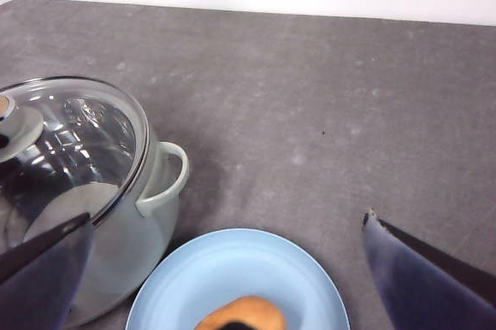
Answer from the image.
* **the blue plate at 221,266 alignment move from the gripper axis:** 0.01 m to the left; 0.19 m down
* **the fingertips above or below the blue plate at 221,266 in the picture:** above
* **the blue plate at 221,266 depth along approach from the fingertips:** 0.22 m
